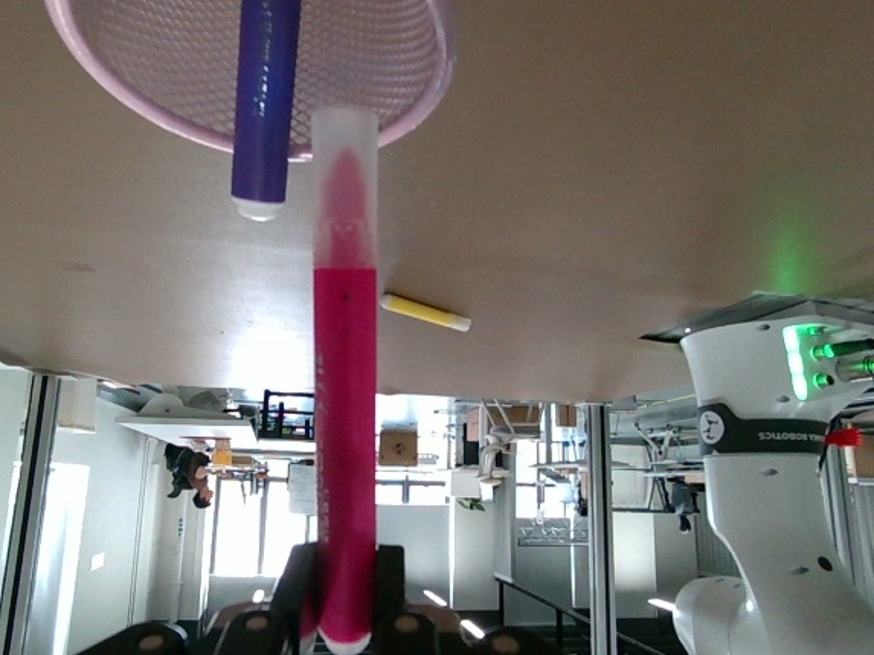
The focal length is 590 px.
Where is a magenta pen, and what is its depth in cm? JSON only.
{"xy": [345, 425], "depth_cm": 13.4}
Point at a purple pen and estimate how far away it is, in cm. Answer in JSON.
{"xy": [264, 106], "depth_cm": 15.2}
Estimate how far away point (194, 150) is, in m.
0.34
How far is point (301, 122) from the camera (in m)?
0.17
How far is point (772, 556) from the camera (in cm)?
57.7
